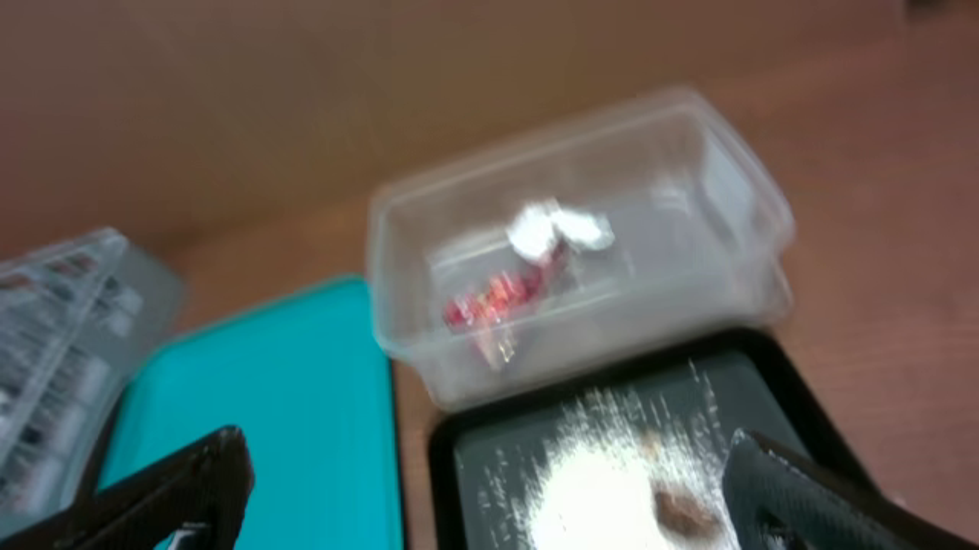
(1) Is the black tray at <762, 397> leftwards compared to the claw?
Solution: no
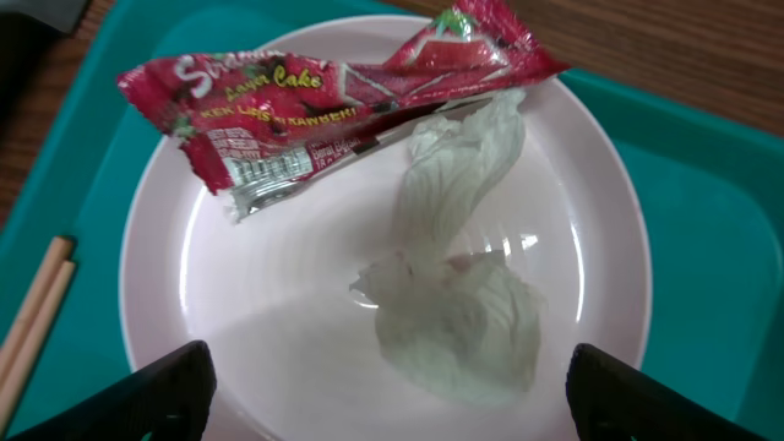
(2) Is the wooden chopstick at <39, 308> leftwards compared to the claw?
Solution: yes
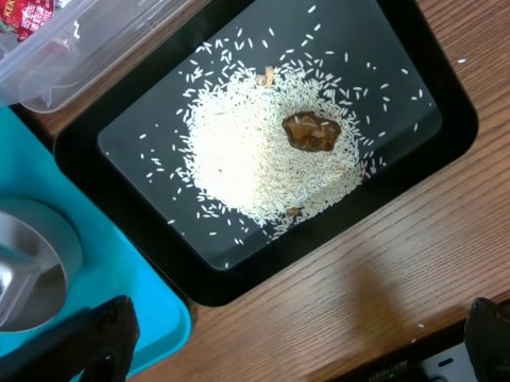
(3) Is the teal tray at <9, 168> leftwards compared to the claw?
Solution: yes
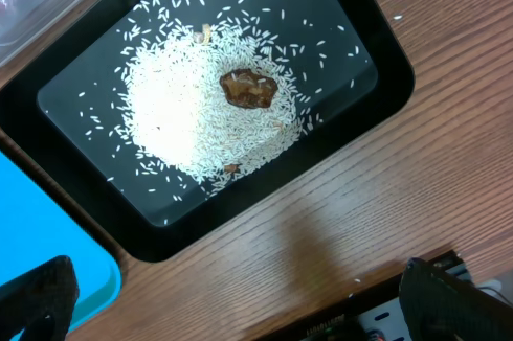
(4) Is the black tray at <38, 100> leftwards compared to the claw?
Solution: yes
